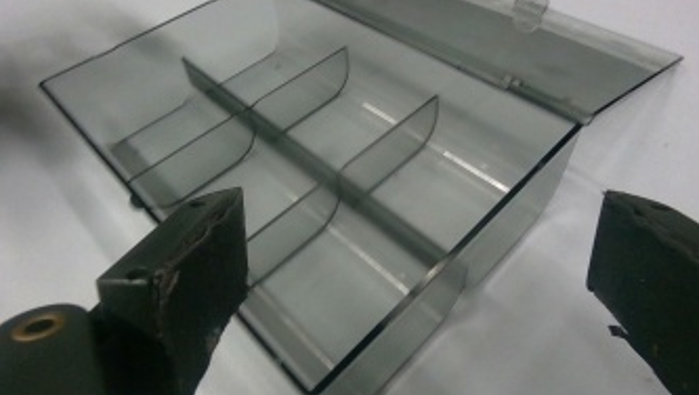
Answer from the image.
The estimated depth of pixel column 511, row 341 from the camera is 6.0 inches.
The estimated depth of pixel column 435, row 242 from the camera is 7.0 inches.
The estimated depth of pixel column 527, row 78 from the camera is 9.3 inches.
The estimated depth of pixel column 7, row 32 from the camera is 12.9 inches.
The estimated depth of pixel column 208, row 43 from the camera is 9.4 inches.
